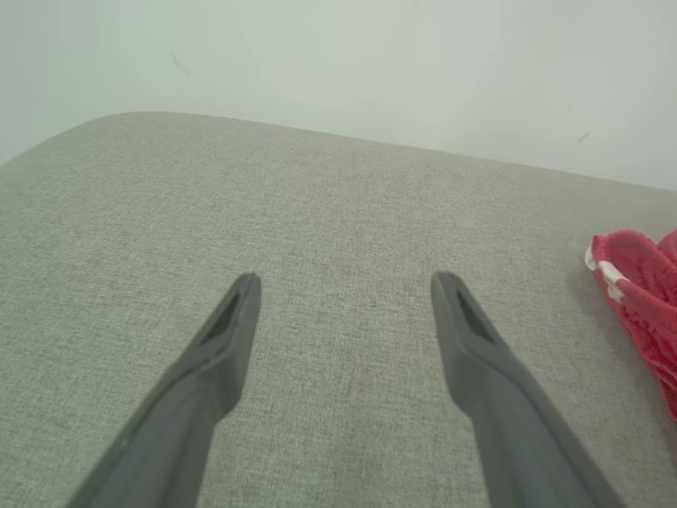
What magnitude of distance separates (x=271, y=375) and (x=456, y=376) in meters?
0.13

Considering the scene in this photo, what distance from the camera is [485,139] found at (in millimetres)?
627

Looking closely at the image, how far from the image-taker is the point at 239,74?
2.021 ft

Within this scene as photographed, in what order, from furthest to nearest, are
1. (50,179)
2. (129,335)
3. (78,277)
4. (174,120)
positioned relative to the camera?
(174,120) > (50,179) > (78,277) > (129,335)

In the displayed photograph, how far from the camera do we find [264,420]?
182 mm

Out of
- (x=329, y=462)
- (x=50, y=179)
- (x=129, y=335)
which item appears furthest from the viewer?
(x=50, y=179)

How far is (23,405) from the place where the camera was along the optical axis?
0.18m

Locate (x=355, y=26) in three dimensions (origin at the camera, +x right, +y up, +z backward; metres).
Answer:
(0.022, 0.303, -0.571)

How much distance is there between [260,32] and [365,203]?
0.39 metres

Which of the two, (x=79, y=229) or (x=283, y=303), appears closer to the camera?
(x=283, y=303)

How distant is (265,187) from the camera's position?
0.33 m

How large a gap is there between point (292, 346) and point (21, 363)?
128 mm

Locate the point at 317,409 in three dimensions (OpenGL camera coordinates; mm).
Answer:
(-10, -70, -188)

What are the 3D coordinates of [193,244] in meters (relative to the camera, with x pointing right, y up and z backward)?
(-0.092, 0.006, -0.267)

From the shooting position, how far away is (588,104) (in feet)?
1.93

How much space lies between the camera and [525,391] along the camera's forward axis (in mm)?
71

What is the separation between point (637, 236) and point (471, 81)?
0.42 m

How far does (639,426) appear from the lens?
0.19 metres

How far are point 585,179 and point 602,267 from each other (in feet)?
0.77

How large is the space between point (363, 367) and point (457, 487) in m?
0.07

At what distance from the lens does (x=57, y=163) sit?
1.175 feet

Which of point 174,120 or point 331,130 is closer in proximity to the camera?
point 174,120
